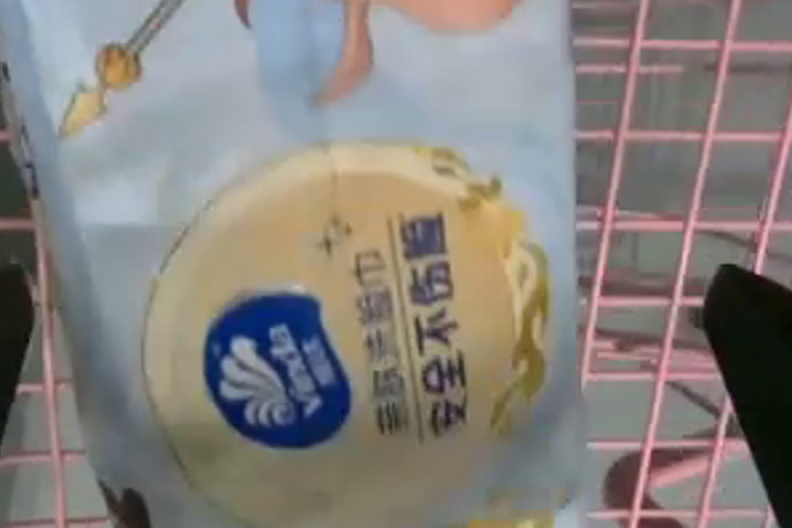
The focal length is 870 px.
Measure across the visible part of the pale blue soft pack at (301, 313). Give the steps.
True span ≈ 7.6 cm
Edges: (62, 320), (573, 306)
Span in pixels = √((573 − 62)² + (320 − 306)²) = 511 px
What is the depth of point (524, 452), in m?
0.138
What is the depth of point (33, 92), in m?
0.113
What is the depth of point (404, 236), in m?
0.121
